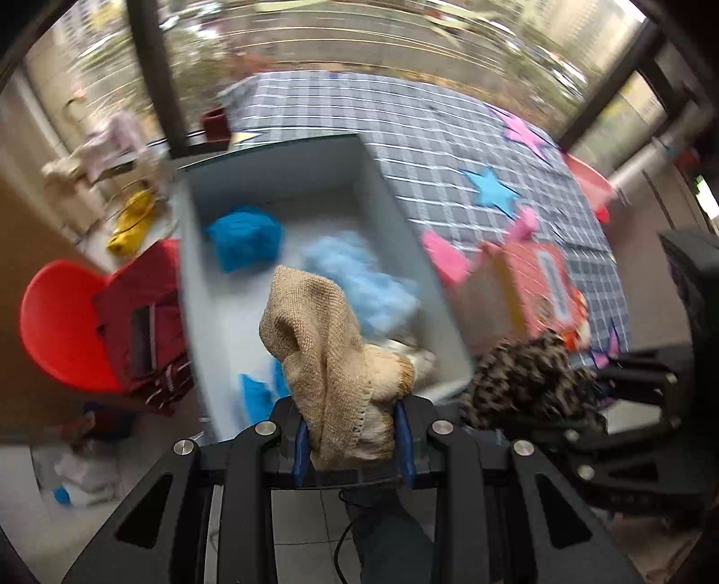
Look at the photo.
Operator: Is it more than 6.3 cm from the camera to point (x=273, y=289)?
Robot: yes
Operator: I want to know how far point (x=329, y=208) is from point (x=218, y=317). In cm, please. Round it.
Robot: 19 cm
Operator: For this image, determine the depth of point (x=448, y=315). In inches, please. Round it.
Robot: 9 in
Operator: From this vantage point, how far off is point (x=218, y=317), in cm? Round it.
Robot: 27 cm
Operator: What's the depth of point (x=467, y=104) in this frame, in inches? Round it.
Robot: 19 in
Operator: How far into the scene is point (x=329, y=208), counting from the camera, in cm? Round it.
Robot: 34 cm
